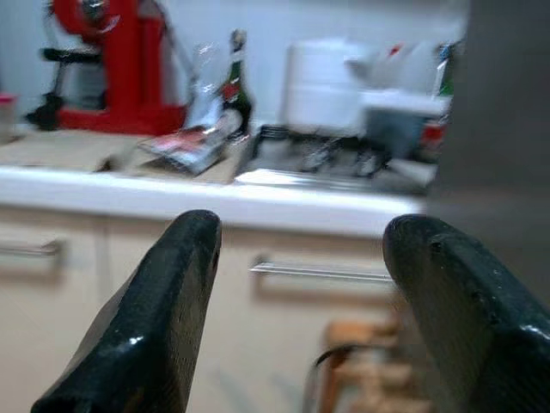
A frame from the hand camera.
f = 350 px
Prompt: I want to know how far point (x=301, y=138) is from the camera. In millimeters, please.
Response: 710 mm

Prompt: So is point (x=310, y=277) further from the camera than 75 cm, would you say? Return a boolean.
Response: False

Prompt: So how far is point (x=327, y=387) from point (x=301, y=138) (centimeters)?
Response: 45.2 cm

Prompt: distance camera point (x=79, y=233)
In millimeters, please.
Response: 419 mm

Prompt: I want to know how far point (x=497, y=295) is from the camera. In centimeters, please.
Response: 6.1 cm

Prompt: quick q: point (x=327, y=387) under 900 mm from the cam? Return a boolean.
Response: True

